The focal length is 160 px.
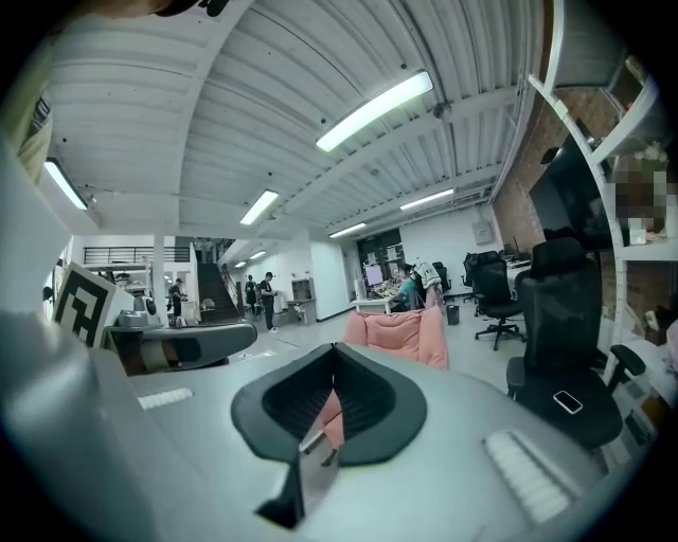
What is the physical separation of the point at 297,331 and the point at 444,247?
4801 mm

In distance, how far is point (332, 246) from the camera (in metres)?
5.346

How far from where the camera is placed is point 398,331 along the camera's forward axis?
3.103 feet

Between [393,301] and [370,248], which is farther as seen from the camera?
[370,248]

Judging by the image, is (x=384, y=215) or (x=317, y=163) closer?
(x=317, y=163)

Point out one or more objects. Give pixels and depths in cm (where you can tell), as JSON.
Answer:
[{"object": "armchair", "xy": [398, 327], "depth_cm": 95.9}, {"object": "office chair", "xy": [568, 360]}]

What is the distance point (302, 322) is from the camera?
4531 mm

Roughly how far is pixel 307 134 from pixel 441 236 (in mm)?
4519

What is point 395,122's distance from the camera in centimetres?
152.6

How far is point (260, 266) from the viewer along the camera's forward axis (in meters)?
5.676

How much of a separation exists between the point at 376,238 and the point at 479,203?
345.9 cm

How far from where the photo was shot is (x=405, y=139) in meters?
1.603

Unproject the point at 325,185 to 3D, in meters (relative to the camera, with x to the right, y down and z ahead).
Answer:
(-0.140, -1.336, 2.517)

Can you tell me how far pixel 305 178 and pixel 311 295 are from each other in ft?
10.221

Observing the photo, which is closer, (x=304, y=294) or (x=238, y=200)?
(x=238, y=200)

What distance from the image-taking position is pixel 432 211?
13.902ft

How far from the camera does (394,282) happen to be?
311.2 cm

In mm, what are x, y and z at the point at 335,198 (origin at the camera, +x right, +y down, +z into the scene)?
(25, -1499, 3420)
